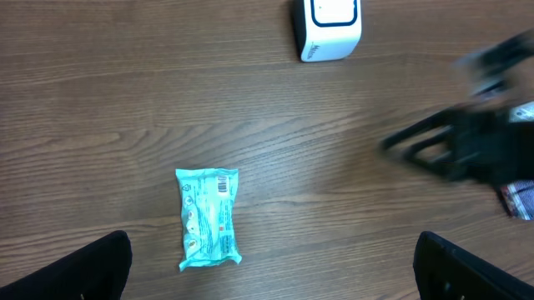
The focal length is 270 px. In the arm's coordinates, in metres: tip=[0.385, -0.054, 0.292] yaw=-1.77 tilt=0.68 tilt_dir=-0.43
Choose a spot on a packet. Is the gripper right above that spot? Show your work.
Packet: at (209, 184)
Going straight down, the gripper lands at: (229, 217)
Gap right in the picture ≈ -0.030 m
Gap up in the picture ≈ 0.044 m
Picture right, in the arm's axes = (cos(yaw), sin(yaw)) = (cos(-1.77), sin(-1.77)) = (-0.198, -0.980)
Picture up, in the arm's axes = (-sin(yaw), cos(yaw)) = (0.980, -0.198)
Move = gap right × picture right + gap up × picture up = -0.030 × (-0.198, -0.980) + 0.044 × (0.980, -0.198) = (0.049, 0.021) m
Target = tip + move = (0.385, -0.054) + (0.049, 0.021) = (0.434, -0.033) m
Length of the move = √(0.049² + 0.021²) = 0.053 m
Lined up (within 0.02 m)? 0.053 ≥ 0.02, so no
